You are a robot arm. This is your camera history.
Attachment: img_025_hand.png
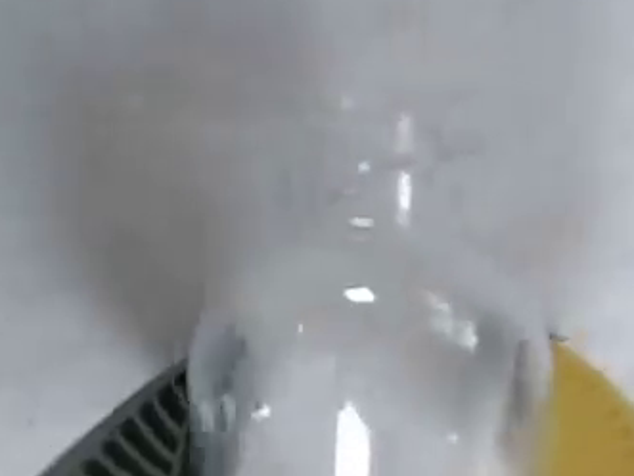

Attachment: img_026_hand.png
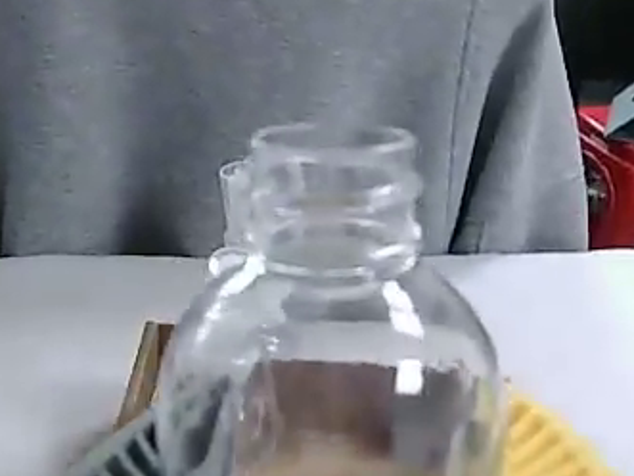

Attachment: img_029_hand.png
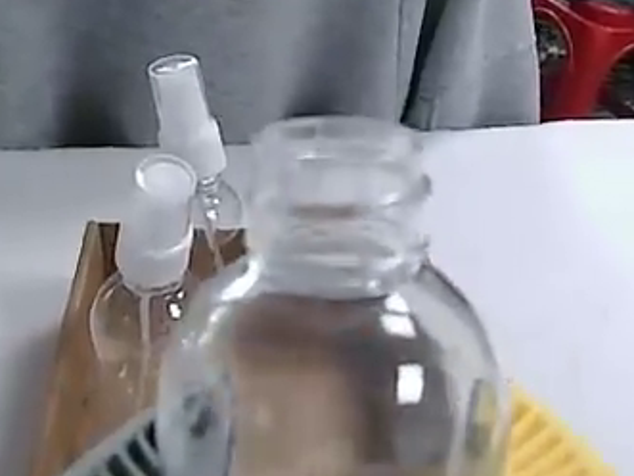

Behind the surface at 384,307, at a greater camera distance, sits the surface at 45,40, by 38.0 centimeters.
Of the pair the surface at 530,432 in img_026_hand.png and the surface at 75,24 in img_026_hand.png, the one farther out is the surface at 75,24 in img_026_hand.png.
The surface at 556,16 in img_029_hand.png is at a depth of 162.5 centimeters.
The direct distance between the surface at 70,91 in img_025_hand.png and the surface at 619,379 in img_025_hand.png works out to 9.6 centimeters.
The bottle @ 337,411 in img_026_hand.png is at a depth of 9.4 centimeters.
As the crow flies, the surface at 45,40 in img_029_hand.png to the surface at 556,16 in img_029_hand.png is 133.7 centimeters.
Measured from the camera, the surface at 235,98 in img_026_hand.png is 48.0 centimeters away.
